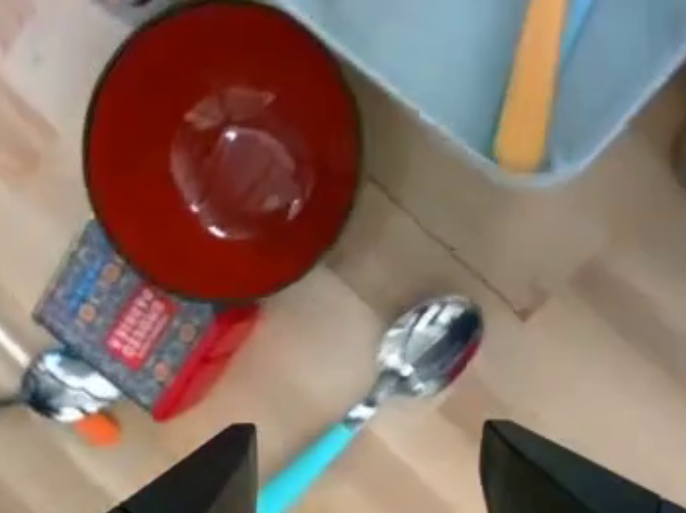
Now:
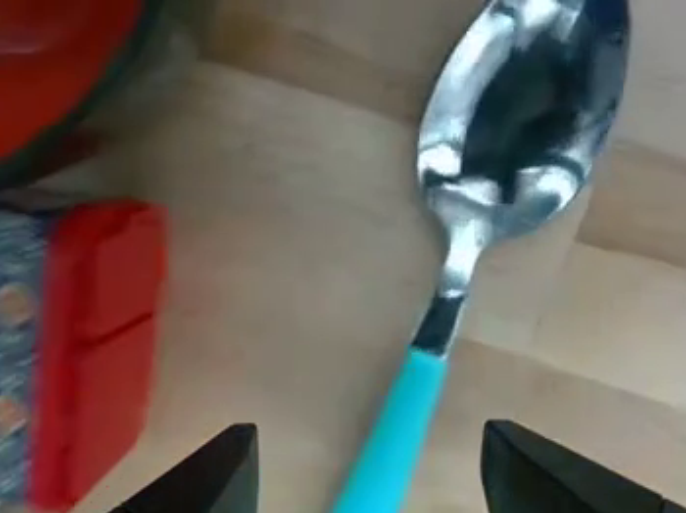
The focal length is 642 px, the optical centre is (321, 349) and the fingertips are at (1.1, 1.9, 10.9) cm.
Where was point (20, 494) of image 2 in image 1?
[147, 407]
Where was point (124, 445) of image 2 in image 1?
[197, 402]
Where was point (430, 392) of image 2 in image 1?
[339, 445]
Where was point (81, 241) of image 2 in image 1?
[227, 320]
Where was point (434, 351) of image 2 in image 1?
[351, 425]
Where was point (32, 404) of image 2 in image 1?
[173, 373]
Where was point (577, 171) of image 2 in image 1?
[433, 388]
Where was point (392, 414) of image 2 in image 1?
[319, 446]
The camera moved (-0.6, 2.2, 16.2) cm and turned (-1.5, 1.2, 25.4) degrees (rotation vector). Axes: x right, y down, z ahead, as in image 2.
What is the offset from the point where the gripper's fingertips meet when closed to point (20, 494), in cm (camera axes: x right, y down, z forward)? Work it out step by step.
Match in image 1: (147, 407)
Lens distortion: small
Corrected for the turn = (147, 407) rotated by (1.5, -1.2, -25.4) degrees = (172, 463)
Parallax in x = 172 - 20 = 152 px
Pixels from centre = 172 - 321 = -149 px
Depth = (focal length × move right - pixels from centre × move ahead) / parallax = (642 × (-0.6) - (-149) × 16.2) / 152 = (-385.2 - (-2413.8)) / 152 = 2028.6 / 152 = 13.3 cm
Right of the camera = (x - centre x) × depth / focal length = (20 - 321) × 13.3 / 642 = -6.2 cm
Down from the camera = (y - centre y) × depth / focal length = (494 - 349) × 13.3 / 642 = 3.0 cm
Offset = (right, down, depth) - fingertips = (-6.2, 3.0, 13.3) - (1.1, 1.9, 10.9) = (-7.3, 1.1, 2.4) cm
Between the fingers? no
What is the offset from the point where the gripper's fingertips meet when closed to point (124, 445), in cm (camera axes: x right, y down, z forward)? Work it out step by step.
Match in image 1: (197, 402)
Lens distortion: small
Corrected for the turn = (197, 402) rotated by (1.5, -1.2, -25.4) degrees = (215, 437)
Parallax in x = 215 - 124 = 91 px
Pixels from centre = 215 - 321 = -106 px
Depth = (focal length × move right - pixels from centre × move ahead) / parallax = (642 × (-0.6) - (-106) × 16.2) / 91 = (-385.2 - (-1717.2)) / 91 = 1332 / 91 = 14.6 cm
Right of the camera = (x - centre x) × depth / focal length = (124 - 321) × 14.6 / 642 = -4.5 cm
Down from the camera = (y - centre y) × depth / focal length = (445 - 349) × 14.6 / 642 = 2.2 cm
Offset = (right, down, depth) - fingertips = (-4.5, 2.2, 14.6) - (1.1, 1.9, 10.9) = (-5.6, 0.3, 3.7) cm
Between the fingers? no
